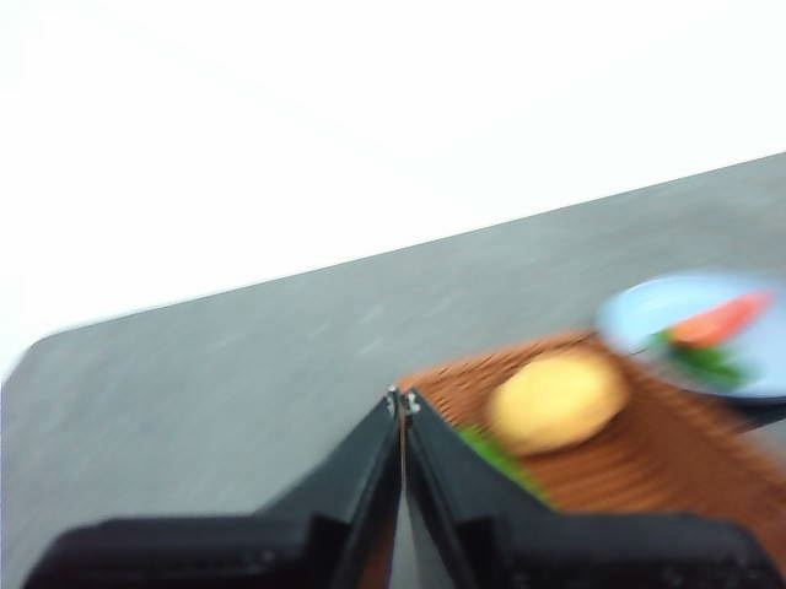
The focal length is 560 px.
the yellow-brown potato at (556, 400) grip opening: 2.5 inches
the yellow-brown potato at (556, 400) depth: 14.9 inches
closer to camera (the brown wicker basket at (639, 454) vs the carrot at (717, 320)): the brown wicker basket
